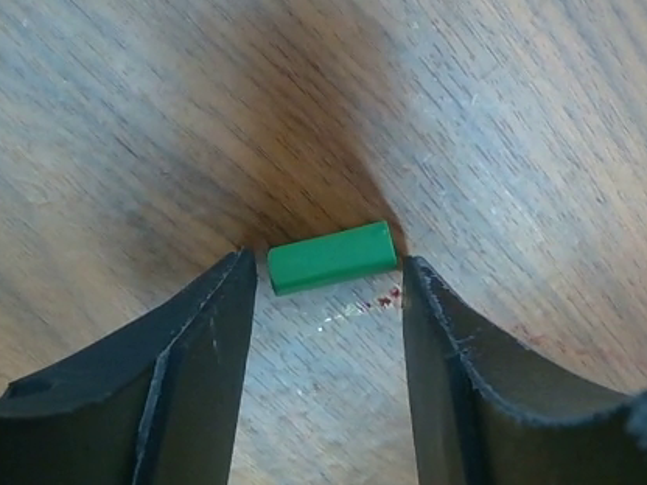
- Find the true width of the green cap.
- around 1.1cm
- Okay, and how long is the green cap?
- around 3.1cm
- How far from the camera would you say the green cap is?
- around 14.6cm
